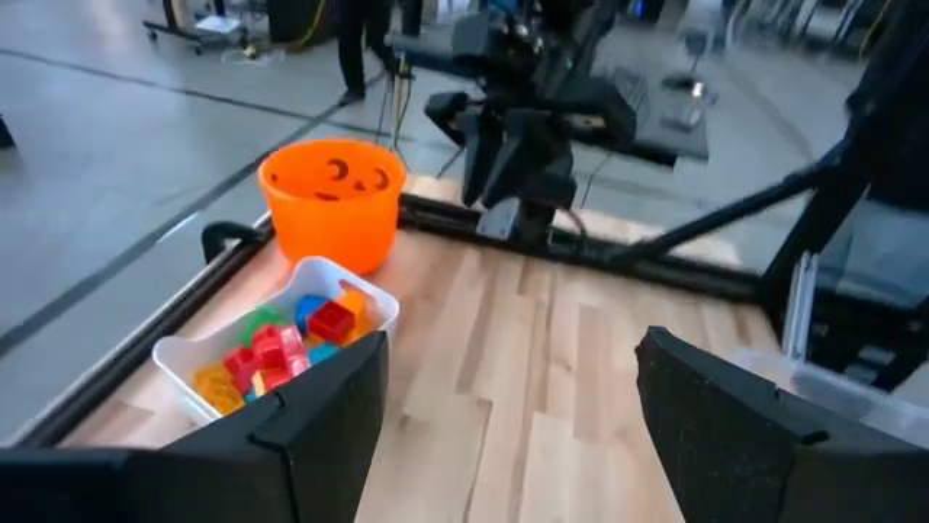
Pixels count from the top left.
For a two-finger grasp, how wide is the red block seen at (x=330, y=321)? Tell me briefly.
The red block seen at (x=330, y=321): about 3.9 centimeters.
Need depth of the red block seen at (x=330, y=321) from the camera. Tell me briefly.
Around 44.7 centimeters.
